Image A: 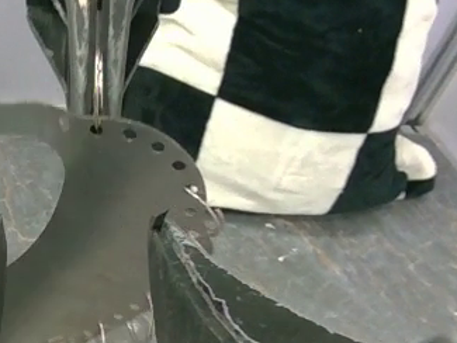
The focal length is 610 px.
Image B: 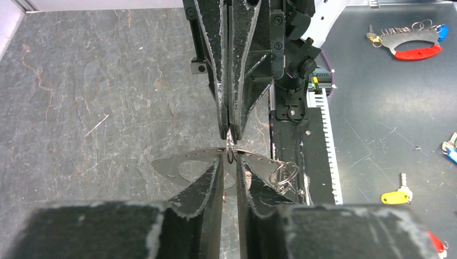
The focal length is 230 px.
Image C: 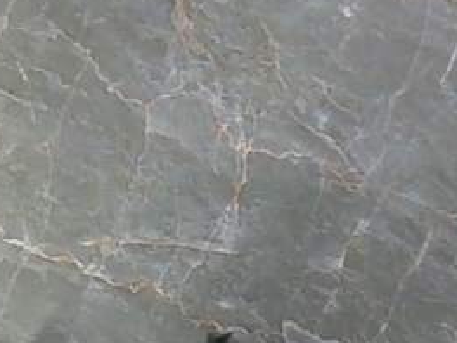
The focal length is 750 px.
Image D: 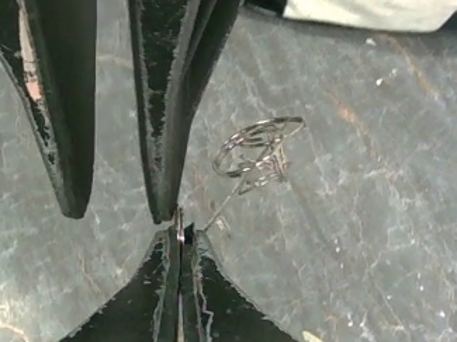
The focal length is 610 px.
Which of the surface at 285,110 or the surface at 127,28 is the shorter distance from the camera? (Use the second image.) Going with the surface at 285,110.
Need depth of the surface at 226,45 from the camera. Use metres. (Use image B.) Somewhere near 0.136 m.
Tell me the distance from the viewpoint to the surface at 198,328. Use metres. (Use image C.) It's about 0.175 m away.
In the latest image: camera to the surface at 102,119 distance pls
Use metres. Maybe 0.497 m.
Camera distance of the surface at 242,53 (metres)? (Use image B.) Somewhere near 0.133 m.
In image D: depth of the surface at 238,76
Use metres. 0.554 m, roughly.
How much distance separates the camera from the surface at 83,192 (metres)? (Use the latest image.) Its depth is about 0.162 m.
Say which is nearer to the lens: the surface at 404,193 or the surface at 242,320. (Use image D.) Going with the surface at 242,320.
